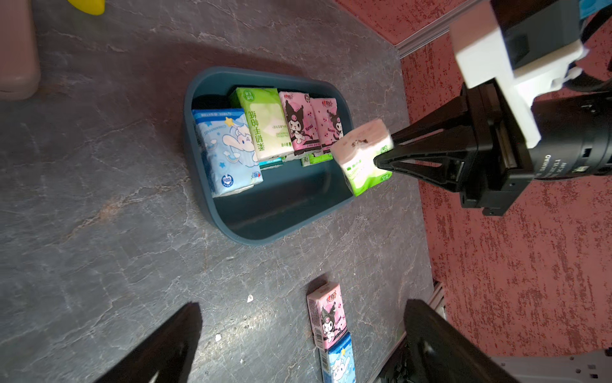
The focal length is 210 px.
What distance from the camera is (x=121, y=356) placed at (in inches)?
7.22

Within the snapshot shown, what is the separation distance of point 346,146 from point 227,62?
0.197 meters

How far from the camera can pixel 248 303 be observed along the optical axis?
263 millimetres

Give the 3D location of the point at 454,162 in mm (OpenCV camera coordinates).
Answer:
(133, -22, 189)

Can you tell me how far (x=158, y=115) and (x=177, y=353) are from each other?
216mm

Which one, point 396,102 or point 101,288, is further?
point 396,102

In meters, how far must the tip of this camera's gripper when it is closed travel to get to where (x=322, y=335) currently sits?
0.262

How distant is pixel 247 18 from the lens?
30.7 centimetres

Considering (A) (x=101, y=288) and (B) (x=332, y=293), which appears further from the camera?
(B) (x=332, y=293)

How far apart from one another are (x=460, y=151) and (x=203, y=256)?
10.20 inches

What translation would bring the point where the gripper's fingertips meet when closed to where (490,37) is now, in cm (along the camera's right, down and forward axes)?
(9.4, -12.2, 1.3)

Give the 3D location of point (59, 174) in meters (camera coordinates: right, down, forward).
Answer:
(-0.194, -0.012, 0.170)

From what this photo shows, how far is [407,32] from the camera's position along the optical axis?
0.653 meters

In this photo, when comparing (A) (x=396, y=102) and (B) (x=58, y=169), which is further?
(A) (x=396, y=102)

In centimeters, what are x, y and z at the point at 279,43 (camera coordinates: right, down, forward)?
(-3.8, -21.9, 34.3)

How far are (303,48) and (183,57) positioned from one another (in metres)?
0.216

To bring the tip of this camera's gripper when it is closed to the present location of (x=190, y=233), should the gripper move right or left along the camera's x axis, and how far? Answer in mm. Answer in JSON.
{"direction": "left", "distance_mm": 120}

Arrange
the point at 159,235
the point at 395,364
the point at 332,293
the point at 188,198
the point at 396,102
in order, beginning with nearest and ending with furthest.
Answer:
the point at 159,235 < the point at 188,198 < the point at 332,293 < the point at 395,364 < the point at 396,102

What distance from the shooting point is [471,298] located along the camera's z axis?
655 millimetres

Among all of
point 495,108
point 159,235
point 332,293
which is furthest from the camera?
point 332,293

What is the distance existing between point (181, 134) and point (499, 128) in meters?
0.289

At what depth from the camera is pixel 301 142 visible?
10.52 inches

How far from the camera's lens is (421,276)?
2.023 ft

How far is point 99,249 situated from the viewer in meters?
0.182

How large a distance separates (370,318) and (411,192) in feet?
1.160

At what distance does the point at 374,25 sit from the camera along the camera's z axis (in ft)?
1.972

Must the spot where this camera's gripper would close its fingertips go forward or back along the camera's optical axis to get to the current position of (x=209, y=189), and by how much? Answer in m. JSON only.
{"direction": "forward", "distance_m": 0.087}
